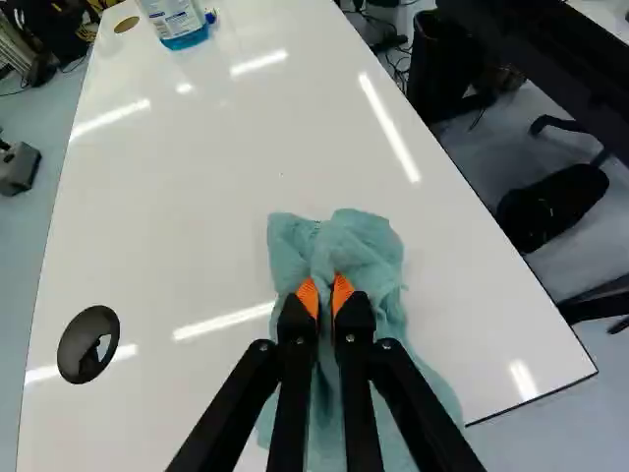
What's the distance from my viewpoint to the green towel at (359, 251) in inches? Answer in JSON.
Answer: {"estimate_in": 7.3}
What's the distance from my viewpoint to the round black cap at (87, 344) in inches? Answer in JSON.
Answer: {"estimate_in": 10.6}
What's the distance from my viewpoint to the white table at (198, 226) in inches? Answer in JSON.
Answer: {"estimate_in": 12.5}
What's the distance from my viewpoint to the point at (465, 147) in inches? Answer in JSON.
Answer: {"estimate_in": 48.7}
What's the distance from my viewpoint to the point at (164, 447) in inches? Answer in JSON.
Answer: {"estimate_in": 8.7}
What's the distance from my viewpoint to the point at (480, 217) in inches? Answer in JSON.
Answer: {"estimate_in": 10.6}
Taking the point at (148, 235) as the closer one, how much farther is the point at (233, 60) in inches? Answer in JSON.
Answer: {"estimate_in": 5.4}
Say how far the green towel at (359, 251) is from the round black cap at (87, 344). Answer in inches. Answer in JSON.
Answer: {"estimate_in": 13.3}
